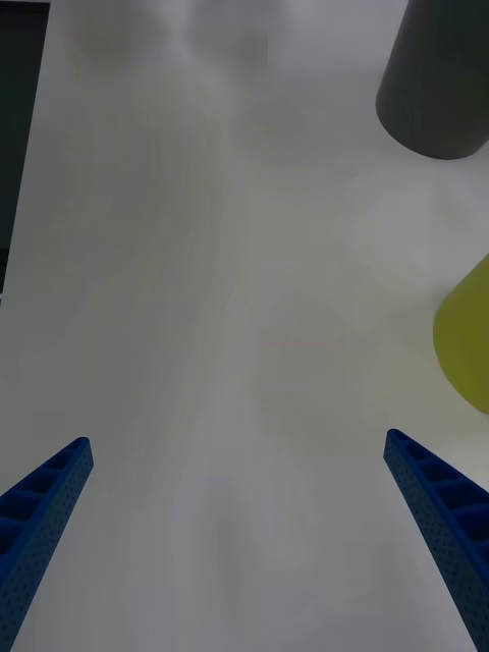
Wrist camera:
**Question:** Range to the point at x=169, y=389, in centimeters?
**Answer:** 35.7 centimeters or so.

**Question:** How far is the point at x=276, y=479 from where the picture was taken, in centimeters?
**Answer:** Roughly 34.5 centimeters from the viewpoint.

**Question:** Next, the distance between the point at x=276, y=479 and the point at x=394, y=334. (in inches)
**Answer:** Roughly 7.6 inches.

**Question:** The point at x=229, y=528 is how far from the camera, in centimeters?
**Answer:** Looks like 32.4 centimeters.

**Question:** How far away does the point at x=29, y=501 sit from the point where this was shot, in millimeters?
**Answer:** About 114 millimeters from the camera.

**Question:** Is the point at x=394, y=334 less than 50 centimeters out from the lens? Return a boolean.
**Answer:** true

